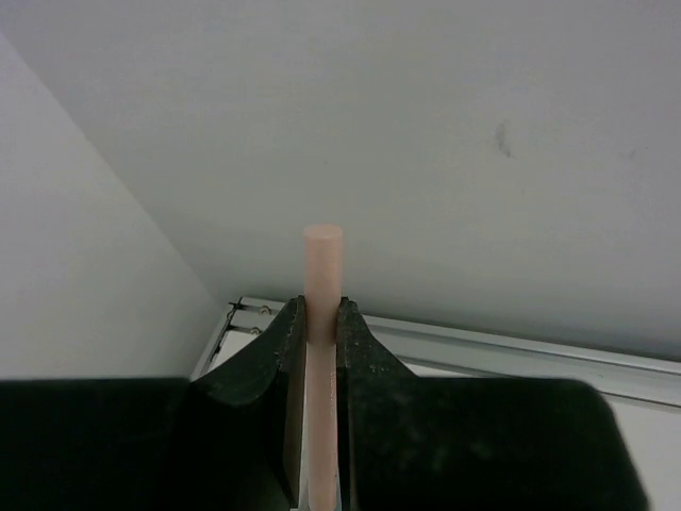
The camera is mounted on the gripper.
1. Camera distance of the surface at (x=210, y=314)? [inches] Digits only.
23.7
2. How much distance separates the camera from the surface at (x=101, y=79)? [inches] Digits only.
13.5
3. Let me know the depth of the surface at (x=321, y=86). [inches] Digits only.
11.3
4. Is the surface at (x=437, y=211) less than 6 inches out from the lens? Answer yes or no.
no
